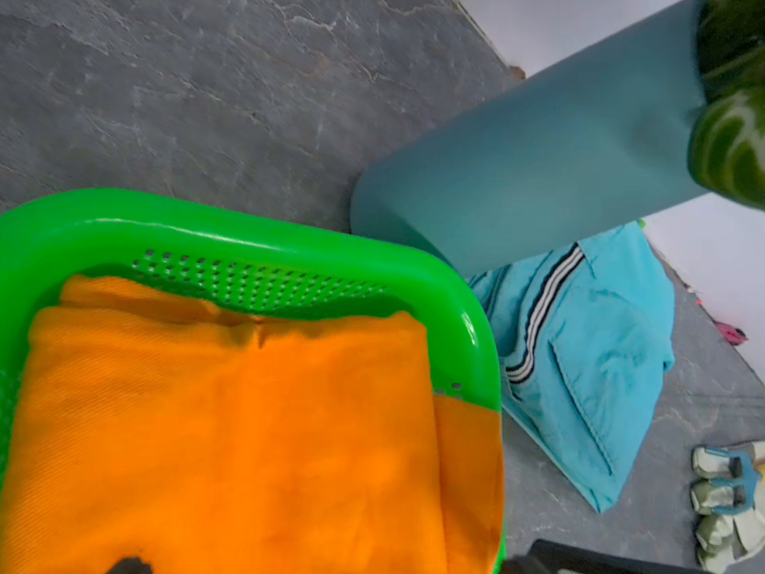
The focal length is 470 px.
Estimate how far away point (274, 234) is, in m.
0.208
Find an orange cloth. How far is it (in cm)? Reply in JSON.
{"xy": [259, 454], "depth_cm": 21.4}
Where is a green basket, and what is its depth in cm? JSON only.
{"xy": [272, 268], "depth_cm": 21.6}
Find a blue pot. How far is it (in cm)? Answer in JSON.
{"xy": [564, 159], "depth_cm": 20.7}
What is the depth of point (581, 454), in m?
0.424
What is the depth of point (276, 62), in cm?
32.8
